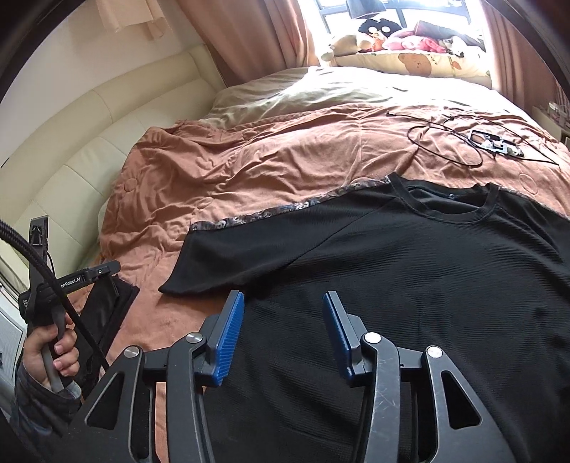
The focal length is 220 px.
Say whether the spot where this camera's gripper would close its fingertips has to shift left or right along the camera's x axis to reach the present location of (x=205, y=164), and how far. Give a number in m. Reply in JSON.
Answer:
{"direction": "left", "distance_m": 0.245}

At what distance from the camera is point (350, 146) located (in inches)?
17.91

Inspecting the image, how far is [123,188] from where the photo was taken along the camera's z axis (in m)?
0.564

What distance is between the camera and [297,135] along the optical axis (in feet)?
1.814

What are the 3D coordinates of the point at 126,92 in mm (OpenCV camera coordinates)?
(-786, -756, 702)

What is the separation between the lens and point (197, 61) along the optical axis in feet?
3.407

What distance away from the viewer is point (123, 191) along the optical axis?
1.843 ft

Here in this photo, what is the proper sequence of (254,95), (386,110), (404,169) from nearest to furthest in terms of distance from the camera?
(404,169)
(386,110)
(254,95)

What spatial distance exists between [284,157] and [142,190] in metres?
0.441

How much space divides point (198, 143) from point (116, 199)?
0.356 meters

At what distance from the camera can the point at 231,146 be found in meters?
0.701

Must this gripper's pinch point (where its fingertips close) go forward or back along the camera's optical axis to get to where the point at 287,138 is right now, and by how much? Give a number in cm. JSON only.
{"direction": "forward", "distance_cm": 43.4}

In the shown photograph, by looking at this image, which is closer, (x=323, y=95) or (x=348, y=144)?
(x=348, y=144)

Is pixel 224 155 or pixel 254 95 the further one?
pixel 254 95

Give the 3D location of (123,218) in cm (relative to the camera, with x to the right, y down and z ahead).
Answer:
(-47.8, -7.4, 53.8)

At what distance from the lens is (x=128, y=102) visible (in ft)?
2.360

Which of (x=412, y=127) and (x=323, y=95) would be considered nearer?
(x=412, y=127)

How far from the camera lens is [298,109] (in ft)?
2.366

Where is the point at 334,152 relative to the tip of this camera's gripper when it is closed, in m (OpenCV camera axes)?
(0.113, -0.241, 0.337)

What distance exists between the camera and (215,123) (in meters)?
0.822

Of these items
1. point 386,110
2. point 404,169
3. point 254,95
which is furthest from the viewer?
point 254,95

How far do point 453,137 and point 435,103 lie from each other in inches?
9.60

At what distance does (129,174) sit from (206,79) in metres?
1.015

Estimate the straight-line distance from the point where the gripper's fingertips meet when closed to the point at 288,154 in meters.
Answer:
0.461

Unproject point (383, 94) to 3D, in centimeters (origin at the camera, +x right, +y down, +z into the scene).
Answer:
(33.7, -50.5, 57.7)

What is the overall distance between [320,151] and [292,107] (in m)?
0.386

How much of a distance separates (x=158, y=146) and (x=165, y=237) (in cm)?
43.9
